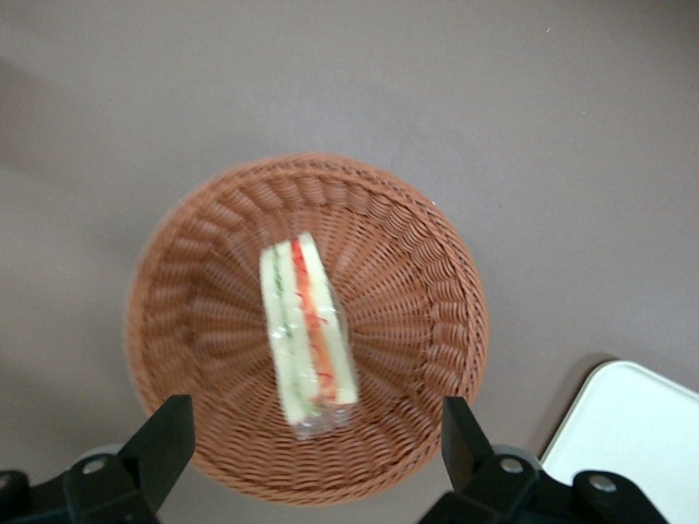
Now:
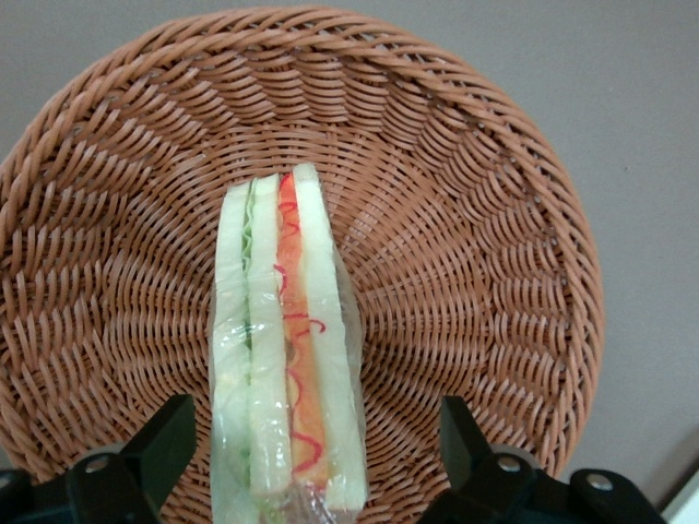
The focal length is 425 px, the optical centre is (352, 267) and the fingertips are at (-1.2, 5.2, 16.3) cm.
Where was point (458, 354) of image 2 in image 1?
[412, 333]
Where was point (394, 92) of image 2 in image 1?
[350, 189]
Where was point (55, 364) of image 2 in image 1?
[169, 368]
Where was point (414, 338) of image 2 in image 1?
[383, 326]
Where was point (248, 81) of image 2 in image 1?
[268, 193]
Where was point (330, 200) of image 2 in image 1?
[322, 250]
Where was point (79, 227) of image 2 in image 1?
[177, 285]
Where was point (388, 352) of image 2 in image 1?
[368, 336]
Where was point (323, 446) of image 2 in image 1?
[332, 376]
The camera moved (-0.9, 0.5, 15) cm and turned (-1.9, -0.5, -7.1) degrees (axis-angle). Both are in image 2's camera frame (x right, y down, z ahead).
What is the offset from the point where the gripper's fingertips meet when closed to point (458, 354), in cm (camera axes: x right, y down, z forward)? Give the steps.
In image 1: (412, 333)
Lens distortion: small
With the camera's turn undone = (412, 333) rotated by (1.9, 0.5, 7.1) degrees = (408, 326)
Shift in x = 408 − 458 = -50 px
Pixels from centre = 408 − 352 = 56 px
Depth = (focal length × move right − pixels from centre × move ahead) / shift = (425 × (-0.9) − 56 × 15) / (-50) = (-382.5 − 840) / (-50) = -1222.5 / (-50) = 24.4 cm
Right of the camera = (x − centre x) × depth / focal length = (458 − 352) × 24.4 / 425 = 6.1 cm
Down from the camera = (y − centre y) × depth / focal length = (354 − 267) × 24.4 / 425 = 5.0 cm
From the fingertips = (right, down, depth) − fingertips = (6.1, 5.0, 24.4) − (-1.2, 5.2, 16.3) = (7.3, -0.2, 8.1) cm
If I closed now, would that point be between the fingertips? no
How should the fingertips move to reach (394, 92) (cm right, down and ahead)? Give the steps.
In image 1: (350, 189)
Lens distortion: small
With the camera's turn undone = (350, 189) rotated by (1.9, 0.5, 7.1) degrees = (364, 175)
Shift in y = 175 − 92 = 83 px
Pixels from centre = 175 − 267 = -92 px
Depth = (focal length × move down − pixels from centre × move ahead) / shift = (425 × 0.5 − (-92) × 15) / 83 = (212.5 − (-1380)) / 83 = 1592.5 / 83 = 19.2 cm
Right of the camera = (x − centre x) × depth / focal length = (394 − 352) × 19.2 / 425 = 1.9 cm
Down from the camera = (y − centre y) × depth / focal length = (92 − 267) × 19.2 / 425 = -7.9 cm
From the fingertips = (right, down, depth) − fingertips = (1.9, -7.9, 19.2) − (-1.2, 5.2, 16.3) = (3.1, -13.1, 2.9) cm
If I closed now, would that point be between the fingertips? no
